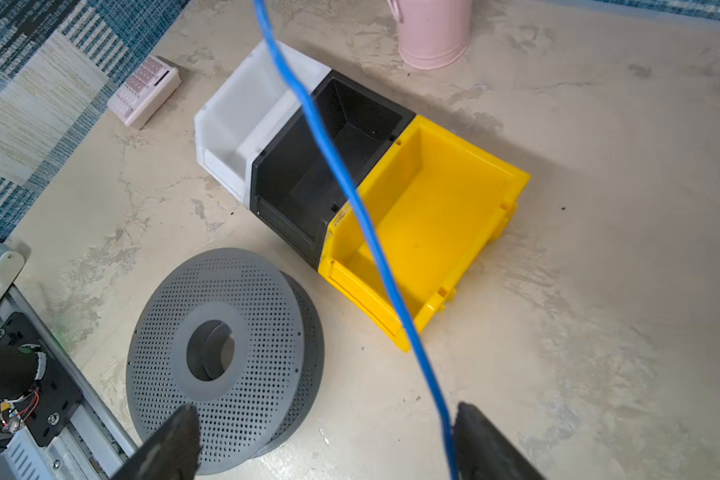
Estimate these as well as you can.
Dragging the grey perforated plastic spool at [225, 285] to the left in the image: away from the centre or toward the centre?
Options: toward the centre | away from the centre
away from the centre
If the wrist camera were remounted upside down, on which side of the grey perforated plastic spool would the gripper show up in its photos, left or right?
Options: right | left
left
